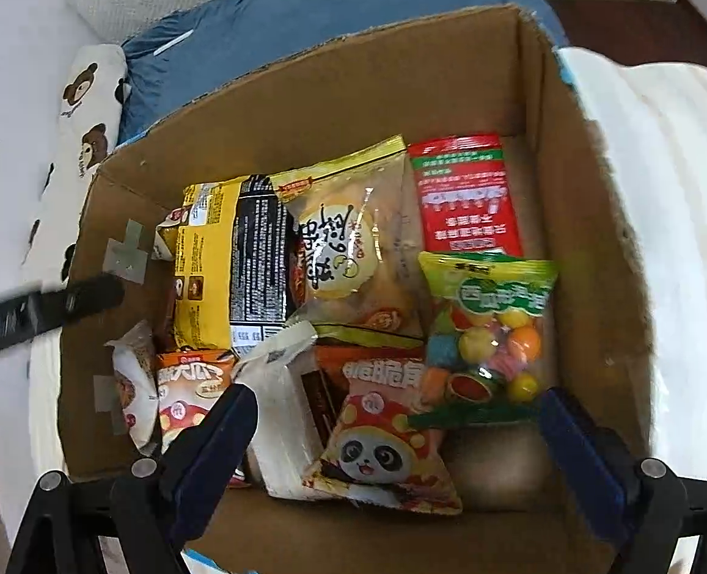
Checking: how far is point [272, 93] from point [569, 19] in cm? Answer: about 160.3 centimetres
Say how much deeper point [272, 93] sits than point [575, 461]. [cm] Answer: about 11.0 centimetres
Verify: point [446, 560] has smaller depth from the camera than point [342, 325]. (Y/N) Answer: Y
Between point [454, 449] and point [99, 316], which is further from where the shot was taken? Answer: point [99, 316]
